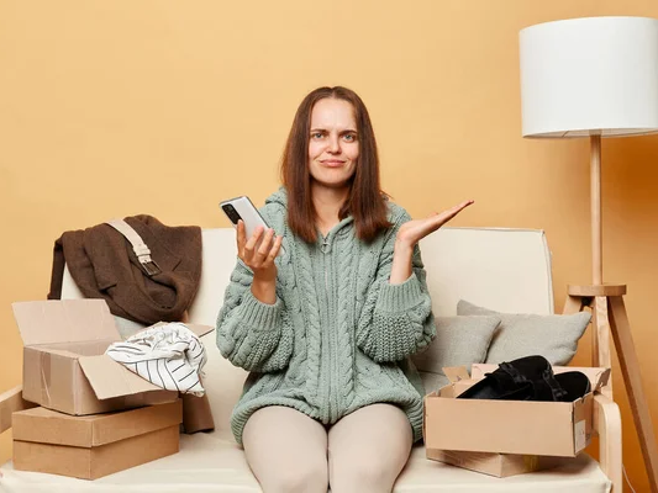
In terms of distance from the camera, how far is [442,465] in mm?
2032

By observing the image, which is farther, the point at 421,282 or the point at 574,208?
the point at 574,208

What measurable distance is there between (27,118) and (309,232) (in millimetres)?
1326

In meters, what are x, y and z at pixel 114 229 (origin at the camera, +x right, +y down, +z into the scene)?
(-0.56, -0.04, 2.53)

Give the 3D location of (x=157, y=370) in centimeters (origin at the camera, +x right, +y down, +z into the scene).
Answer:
(-36, 26, 200)

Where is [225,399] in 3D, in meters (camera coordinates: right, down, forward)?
(-0.27, 0.40, 2.51)

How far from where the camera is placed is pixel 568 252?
3086 millimetres

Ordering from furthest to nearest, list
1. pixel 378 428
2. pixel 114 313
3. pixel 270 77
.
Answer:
pixel 270 77 → pixel 114 313 → pixel 378 428

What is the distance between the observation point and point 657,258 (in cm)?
307

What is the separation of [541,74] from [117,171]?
137 cm

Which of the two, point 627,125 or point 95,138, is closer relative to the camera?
point 627,125

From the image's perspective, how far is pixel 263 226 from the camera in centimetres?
198

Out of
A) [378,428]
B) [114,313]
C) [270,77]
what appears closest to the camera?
[378,428]

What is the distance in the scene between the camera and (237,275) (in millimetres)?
2162

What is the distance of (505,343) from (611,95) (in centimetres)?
69

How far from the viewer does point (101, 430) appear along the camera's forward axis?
195 cm

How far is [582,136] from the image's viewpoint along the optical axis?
2.74m

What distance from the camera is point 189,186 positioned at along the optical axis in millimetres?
3079

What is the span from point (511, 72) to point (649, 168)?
532 mm

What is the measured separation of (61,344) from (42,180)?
1064 millimetres

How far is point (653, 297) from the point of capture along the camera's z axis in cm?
308

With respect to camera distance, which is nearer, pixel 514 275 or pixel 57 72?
pixel 514 275

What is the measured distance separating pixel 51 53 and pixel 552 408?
6.68 feet
